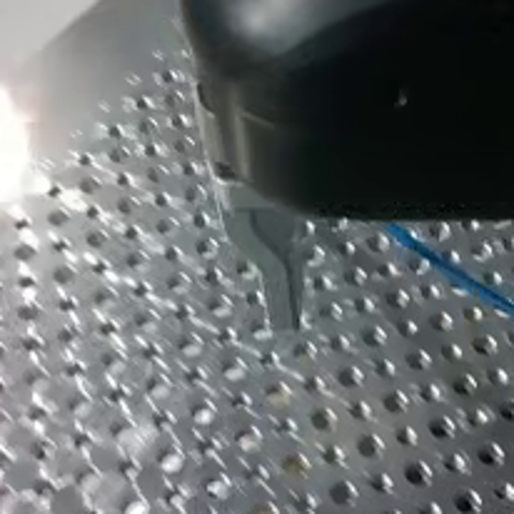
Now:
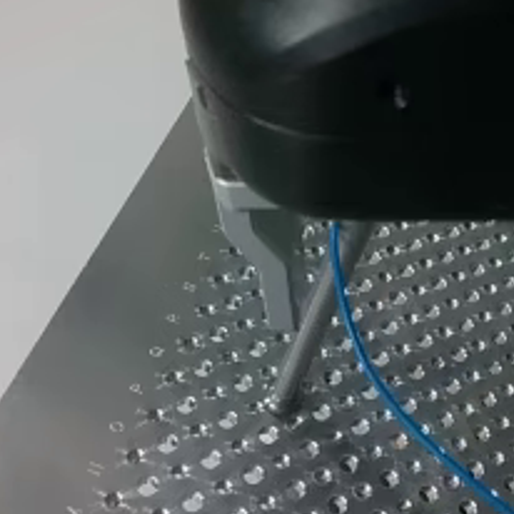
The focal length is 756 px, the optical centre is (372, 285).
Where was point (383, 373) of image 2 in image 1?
hidden
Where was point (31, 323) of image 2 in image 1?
[31, 47]
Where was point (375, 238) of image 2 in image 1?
hidden
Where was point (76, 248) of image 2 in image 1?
out of view
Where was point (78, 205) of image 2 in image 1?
out of view
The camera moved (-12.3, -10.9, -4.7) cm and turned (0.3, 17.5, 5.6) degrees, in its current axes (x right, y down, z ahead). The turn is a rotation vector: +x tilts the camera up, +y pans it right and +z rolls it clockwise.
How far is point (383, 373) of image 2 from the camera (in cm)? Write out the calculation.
In image 1: hidden, so can't triangulate
Estimated depth ≈ 38.5 cm
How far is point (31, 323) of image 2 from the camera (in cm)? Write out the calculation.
In image 1: (31, 47)
Lens distortion: small
With the camera's turn undone = (31, 47) rotated by (-0.3, -17.5, -5.6) degrees = (-331, 53)
Shift in x = -331 - 31 = -362 px
Pixels from centre = -331 - 372 = -703 px
Depth = (focal length · move right - pixels from centre · move ahead) / shift = (756 · (-12.3) - (-703) · (-4.7)) / (-362) = (-9298.8 - 3304.1) / (-362) = -12602.9 / (-362) = 34.8 cm
